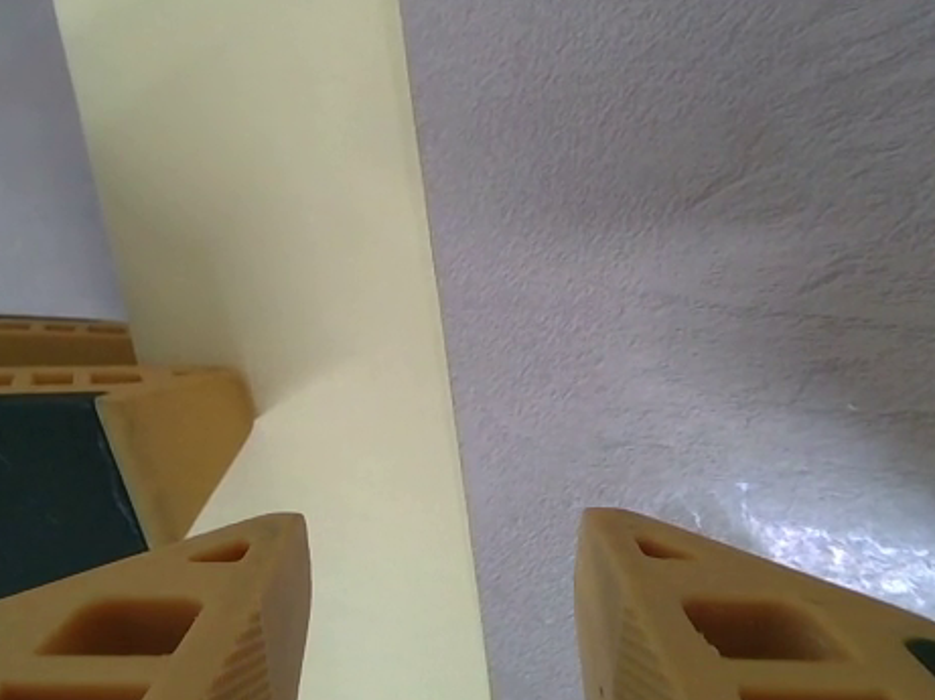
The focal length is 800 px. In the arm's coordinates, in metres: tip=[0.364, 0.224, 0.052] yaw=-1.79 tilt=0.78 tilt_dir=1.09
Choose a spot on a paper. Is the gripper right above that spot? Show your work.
Paper: at (234, 35)
Spot straight below the gripper: (631, 426)
Error right in the image ~ -0.098 m
Error up in the image ~ 0.057 m
Image right, in the arm's axes = (cos(yaw), sin(yaw)) = (cos(-1.79), sin(-1.79)) = (-0.217, -0.976)
Image up, in the arm's axes = (-sin(yaw), cos(yaw)) = (0.976, -0.217)
Move = error right * image right + error up * image up = -0.098 * (-0.217, -0.976) + 0.057 * (0.976, -0.217) = (0.077, 0.083) m
Target = tip + move = (0.364, 0.224) + (0.077, 0.083) = (0.441, 0.307) m
Length of the move = sqrt(0.077**2 + 0.083**2) = 0.113 m
Lined up (within 0.02 m)? 0.113 >= 0.02, so no
